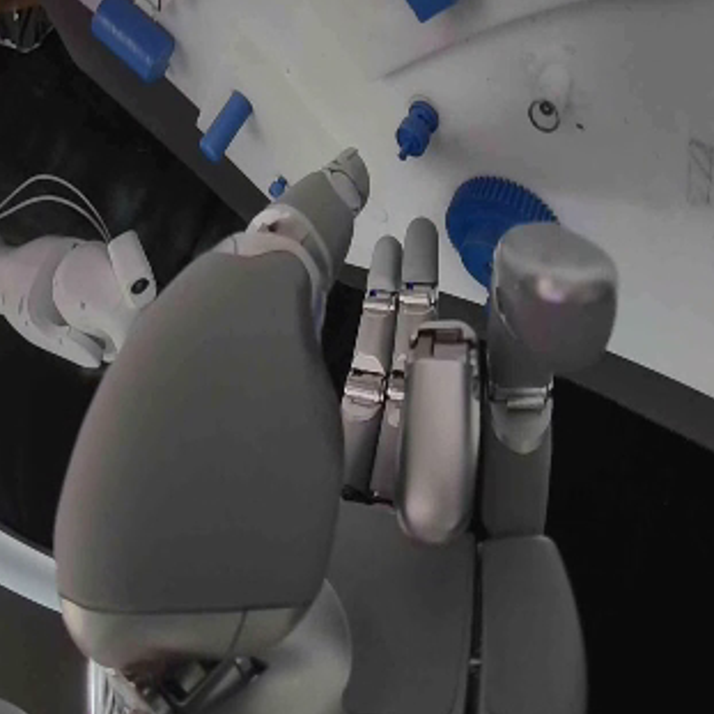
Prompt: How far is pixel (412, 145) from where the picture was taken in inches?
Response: 4.2

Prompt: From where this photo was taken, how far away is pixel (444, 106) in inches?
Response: 4.0

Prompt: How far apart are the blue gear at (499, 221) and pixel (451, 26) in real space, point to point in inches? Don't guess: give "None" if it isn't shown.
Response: 2.5

